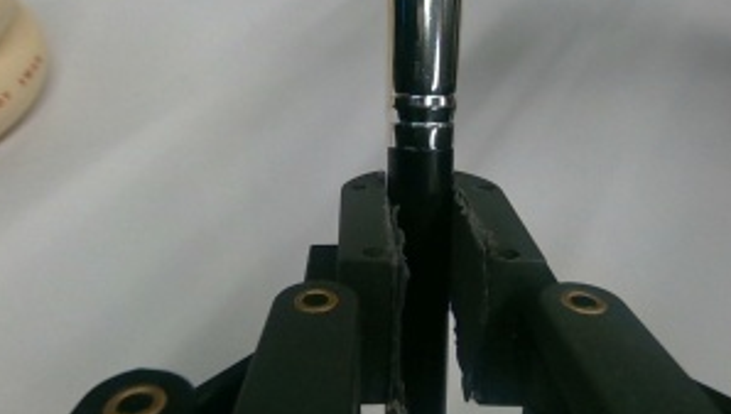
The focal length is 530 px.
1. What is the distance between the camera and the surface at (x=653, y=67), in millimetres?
About 285 mm.
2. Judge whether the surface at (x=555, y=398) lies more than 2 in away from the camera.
Yes.
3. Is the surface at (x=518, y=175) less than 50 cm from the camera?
Yes.
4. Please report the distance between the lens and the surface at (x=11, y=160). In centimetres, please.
About 21.2 cm.
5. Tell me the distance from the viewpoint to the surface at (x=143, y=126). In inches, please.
Approximately 9.0 in.
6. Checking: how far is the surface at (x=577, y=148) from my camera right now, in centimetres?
Depth: 24.6 cm.
